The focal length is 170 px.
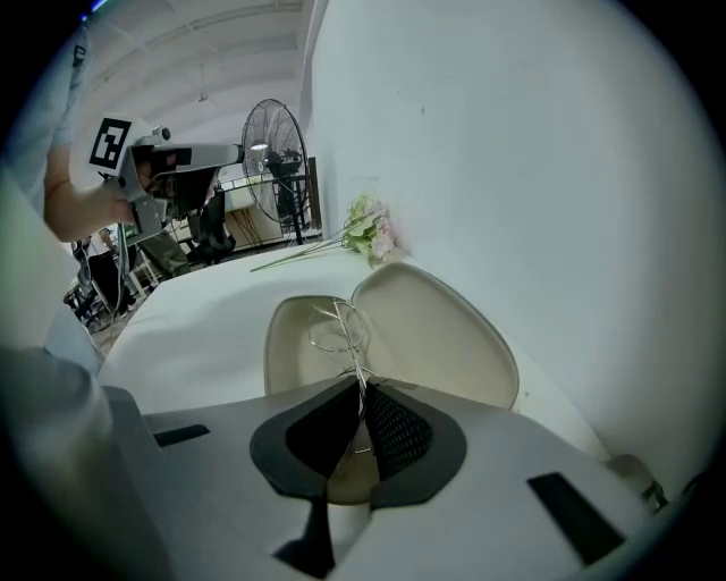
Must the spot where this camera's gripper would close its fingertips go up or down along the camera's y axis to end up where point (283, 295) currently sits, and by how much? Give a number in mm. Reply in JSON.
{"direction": "up", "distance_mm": 47}

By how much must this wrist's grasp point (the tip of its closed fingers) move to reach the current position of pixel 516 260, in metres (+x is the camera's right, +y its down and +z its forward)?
(0.157, -0.083, 0.029)

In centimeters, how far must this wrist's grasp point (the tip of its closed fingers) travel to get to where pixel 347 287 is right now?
14.1

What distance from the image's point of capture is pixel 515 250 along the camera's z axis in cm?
13.4

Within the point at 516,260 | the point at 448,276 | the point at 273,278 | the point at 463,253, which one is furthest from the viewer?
the point at 273,278

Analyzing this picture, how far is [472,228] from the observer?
178mm

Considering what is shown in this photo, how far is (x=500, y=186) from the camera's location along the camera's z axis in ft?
0.42

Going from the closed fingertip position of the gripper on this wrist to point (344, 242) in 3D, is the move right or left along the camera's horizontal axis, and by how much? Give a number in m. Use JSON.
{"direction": "left", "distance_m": 0.032}

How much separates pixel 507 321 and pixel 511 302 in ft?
0.07

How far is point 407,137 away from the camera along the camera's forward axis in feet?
0.77

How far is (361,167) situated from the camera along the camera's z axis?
17.62 inches

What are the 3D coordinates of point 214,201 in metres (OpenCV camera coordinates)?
(-1.494, -0.900, 1.283)

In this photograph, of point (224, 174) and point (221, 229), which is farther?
point (224, 174)

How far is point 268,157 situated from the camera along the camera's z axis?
0.79 meters

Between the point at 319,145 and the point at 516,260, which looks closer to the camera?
the point at 516,260

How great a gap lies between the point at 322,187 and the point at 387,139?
1.06 metres

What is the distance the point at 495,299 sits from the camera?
0.17 m

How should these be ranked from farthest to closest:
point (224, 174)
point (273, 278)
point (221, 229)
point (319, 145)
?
point (224, 174), point (221, 229), point (319, 145), point (273, 278)

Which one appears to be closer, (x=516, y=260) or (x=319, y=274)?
(x=516, y=260)

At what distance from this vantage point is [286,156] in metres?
0.81

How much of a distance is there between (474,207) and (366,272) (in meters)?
0.17

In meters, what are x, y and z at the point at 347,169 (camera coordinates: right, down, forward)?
(-0.061, -0.456, 0.565)

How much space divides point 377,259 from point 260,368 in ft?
0.70

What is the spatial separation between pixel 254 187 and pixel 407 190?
263.2 cm

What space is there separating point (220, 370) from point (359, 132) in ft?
2.03

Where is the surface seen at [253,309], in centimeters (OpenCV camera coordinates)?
(-14.4, 2.4, 20.1)

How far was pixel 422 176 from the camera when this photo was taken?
0.23 m
